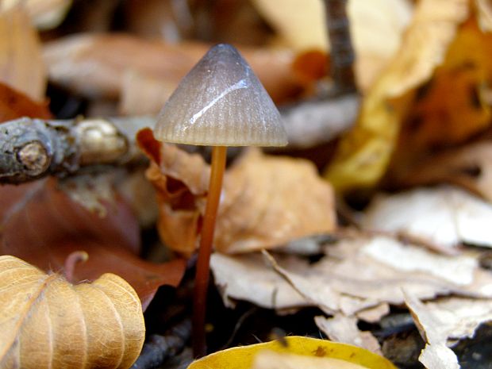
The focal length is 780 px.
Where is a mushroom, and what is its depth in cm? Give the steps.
Position in the image: (218, 124)
Endpoints: (197, 355), (228, 46)
Apparent span = √((228 - 197)² + (355 - 46)²) = 311 px
Actual span ≈ 4.6 cm
Distance from the camera = focal length · actual span / apparent span = 780 · 4.6 / 311 = 11.5 cm
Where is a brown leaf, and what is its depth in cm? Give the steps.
Position in the image: (148, 65)
Endpoints: (46, 63), (291, 72)
Apparent span = √((291 - 46)² + (72 - 63)²) = 245 px
Actual span ≈ 6.1 cm
Distance from the camera = focal length · actual span / apparent span = 780 · 6.1 / 245 = 19.4 cm
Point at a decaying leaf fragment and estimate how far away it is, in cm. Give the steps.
Position in the image: (244, 198)
Endpoints: (155, 187), (333, 211)
Apparent span = √((333 - 155)² + (211 - 187)²) = 180 px
Actual span ≈ 3.4 cm
Distance from the camera = focal length · actual span / apparent span = 780 · 3.4 / 180 = 14.7 cm
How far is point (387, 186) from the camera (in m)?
0.18
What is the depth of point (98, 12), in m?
0.22
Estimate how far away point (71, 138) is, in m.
0.13
